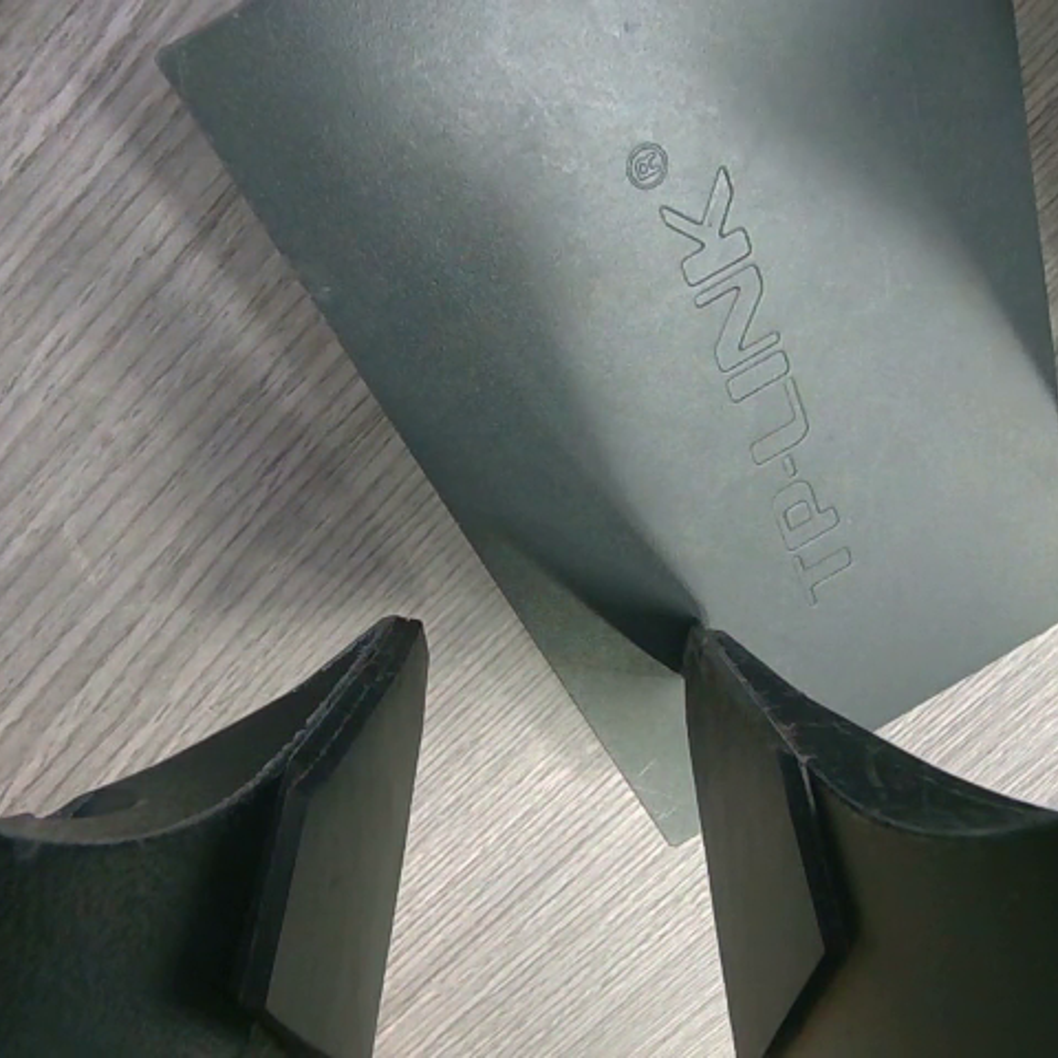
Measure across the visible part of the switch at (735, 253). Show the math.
True span ~ 9.9 cm
Edges: (419, 460), (1020, 69)
Apparent span = sqrt((1020 - 419)**2 + (460 - 69)**2) = 717 px
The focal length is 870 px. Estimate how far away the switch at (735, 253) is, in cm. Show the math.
Depth = focal length * true span / apparent span = 870 * 9.9 / 717 = 12.0 cm
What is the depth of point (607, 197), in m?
0.110
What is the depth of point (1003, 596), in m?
0.168
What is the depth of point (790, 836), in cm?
8.1
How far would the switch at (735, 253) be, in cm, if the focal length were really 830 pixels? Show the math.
Depth = focal length * true span / apparent span = 830 * 9.9 / 717 = 11.5 cm
